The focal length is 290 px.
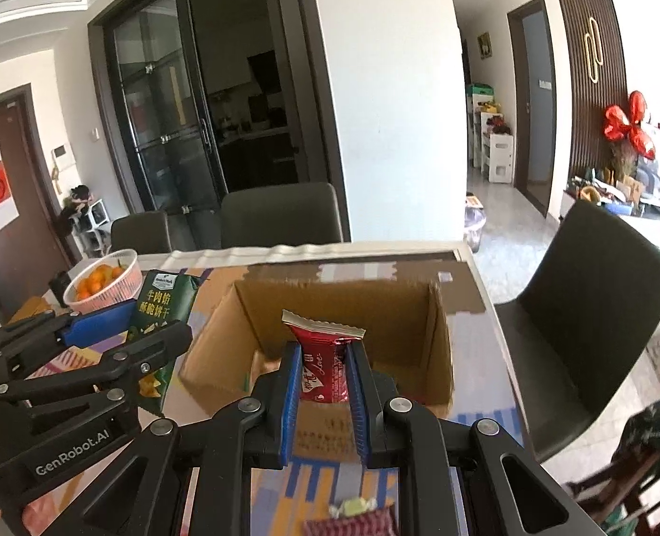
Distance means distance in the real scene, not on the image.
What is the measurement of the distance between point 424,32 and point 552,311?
3.877 feet

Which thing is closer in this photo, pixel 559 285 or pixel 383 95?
pixel 559 285

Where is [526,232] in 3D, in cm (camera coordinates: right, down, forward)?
(165.1, -29.8, 205.1)

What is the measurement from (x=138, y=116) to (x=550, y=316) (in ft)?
7.65

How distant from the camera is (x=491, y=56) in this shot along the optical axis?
8.498 feet

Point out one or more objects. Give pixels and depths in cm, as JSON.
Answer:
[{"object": "red snack packet", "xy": [324, 361], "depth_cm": 11.5}, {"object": "green packet", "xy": [163, 304], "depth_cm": 14.8}]

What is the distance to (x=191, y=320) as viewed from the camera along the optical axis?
1.732ft

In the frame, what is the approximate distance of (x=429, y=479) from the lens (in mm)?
48

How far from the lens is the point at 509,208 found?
245.1 centimetres

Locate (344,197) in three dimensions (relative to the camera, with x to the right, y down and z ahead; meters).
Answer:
(0.075, -0.350, 1.432)

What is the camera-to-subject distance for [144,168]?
167.1 centimetres

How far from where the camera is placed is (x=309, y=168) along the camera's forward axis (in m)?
1.60

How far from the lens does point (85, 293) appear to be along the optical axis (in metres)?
0.55

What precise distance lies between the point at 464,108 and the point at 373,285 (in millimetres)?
1202

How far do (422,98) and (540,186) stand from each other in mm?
2429

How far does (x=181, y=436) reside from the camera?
62 mm

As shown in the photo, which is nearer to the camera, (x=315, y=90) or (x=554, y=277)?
(x=554, y=277)

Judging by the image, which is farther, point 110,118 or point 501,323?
point 110,118
